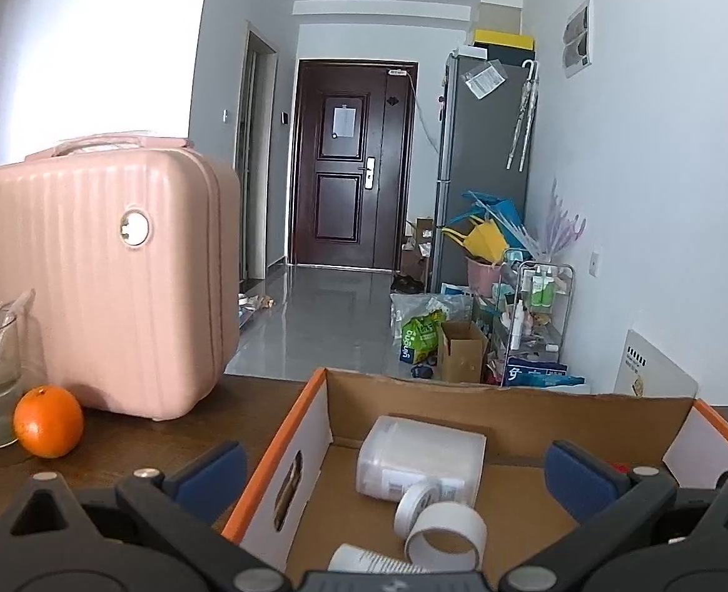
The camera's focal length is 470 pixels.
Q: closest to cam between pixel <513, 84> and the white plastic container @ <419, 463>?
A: the white plastic container @ <419, 463>
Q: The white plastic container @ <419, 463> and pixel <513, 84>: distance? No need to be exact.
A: 287cm
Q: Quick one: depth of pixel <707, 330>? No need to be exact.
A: 90cm
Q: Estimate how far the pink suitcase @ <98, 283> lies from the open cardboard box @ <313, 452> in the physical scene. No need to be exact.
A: 22cm
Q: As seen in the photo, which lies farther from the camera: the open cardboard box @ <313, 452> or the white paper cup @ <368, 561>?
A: the open cardboard box
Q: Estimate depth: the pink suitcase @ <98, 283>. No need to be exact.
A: 34cm
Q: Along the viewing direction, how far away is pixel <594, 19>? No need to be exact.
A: 160cm
